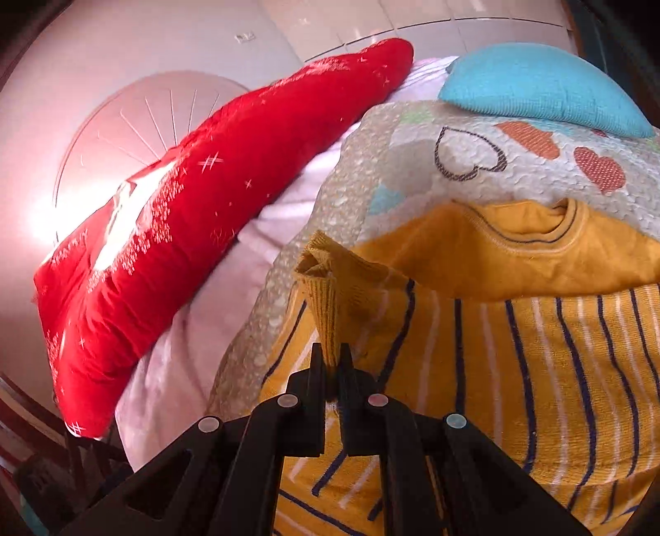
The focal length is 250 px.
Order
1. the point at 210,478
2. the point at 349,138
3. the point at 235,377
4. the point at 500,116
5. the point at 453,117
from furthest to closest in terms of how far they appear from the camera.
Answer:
the point at 349,138
the point at 453,117
the point at 500,116
the point at 235,377
the point at 210,478

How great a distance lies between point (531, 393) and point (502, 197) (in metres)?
0.21

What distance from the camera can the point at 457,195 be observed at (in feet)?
0.83

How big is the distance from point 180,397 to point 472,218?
39.5 centimetres

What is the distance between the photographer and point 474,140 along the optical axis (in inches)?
10.82

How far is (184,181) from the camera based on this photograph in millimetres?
335

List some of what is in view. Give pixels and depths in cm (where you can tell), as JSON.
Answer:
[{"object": "ribbed sleeve cuff", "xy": [326, 297], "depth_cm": 11.6}, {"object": "quilted mat", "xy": [474, 144], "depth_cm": 27.3}, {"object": "yellow sweater", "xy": [516, 342], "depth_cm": 13.3}, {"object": "turquoise pillow", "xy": [545, 87]}]

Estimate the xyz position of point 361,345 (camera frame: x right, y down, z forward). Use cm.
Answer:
(2.4, 4.0, 16.1)

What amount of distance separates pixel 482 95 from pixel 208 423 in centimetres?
46.8

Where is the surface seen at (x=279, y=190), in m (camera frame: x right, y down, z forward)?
(-0.087, -0.175, 0.443)

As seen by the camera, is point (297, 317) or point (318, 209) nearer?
point (297, 317)

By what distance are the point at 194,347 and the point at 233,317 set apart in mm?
80

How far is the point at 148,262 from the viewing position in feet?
1.05

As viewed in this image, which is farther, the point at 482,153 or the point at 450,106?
the point at 450,106

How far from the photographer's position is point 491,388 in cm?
12.4

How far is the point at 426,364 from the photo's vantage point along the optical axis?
0.15 m

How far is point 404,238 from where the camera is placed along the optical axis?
0.22 m

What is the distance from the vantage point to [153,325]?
1.115ft
